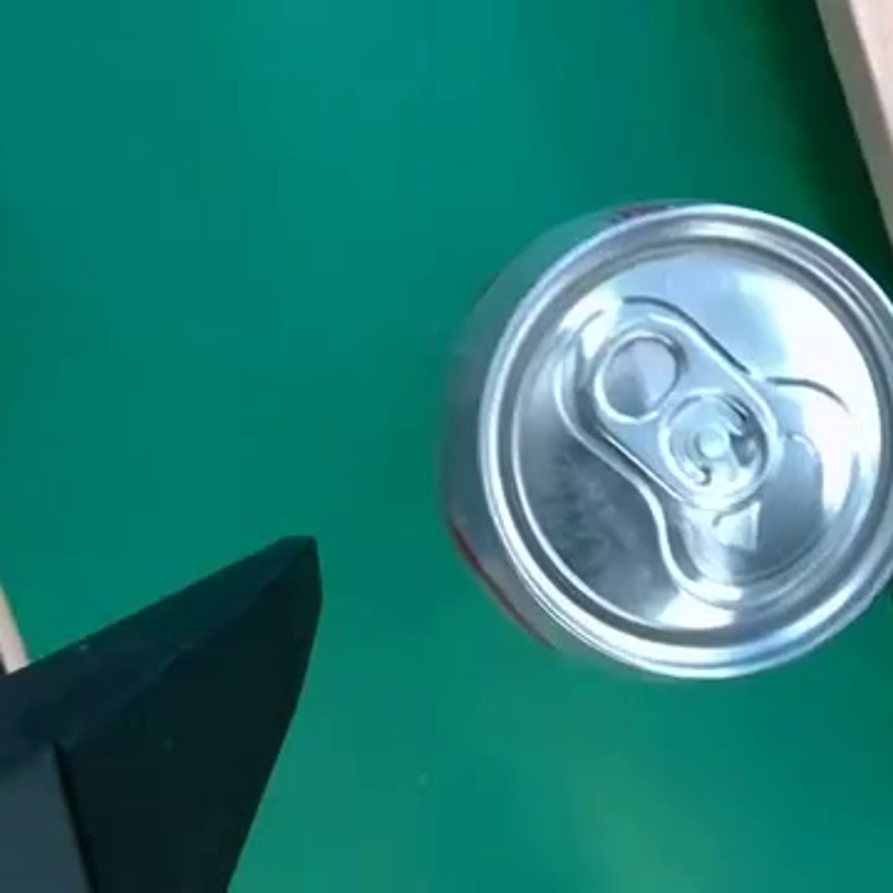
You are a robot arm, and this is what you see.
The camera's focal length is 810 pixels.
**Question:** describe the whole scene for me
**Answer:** The camera looks down on a drinks can standing on a green surface, with its metal lid and pull tab facing up. A dark gripper jaw comes in from the lower left. Bits of pale edging show at the top right and far left.

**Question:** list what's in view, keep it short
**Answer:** drinks can, dark gripper jaw, green surface, pale edging

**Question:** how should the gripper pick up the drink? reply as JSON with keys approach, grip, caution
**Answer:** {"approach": "come straight down from above with the jaws open wider than the body", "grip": "close on opposite sides of the body with light, even force", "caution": "thin metal can dent, and avoid catching the pull tab"}

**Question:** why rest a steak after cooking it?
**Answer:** so it keeps more of its juices when cut

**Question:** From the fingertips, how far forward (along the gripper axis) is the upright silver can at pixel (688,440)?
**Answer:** 1.5 cm

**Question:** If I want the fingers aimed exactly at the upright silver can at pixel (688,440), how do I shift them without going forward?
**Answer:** 0.9 cm right and 1.5 cm up

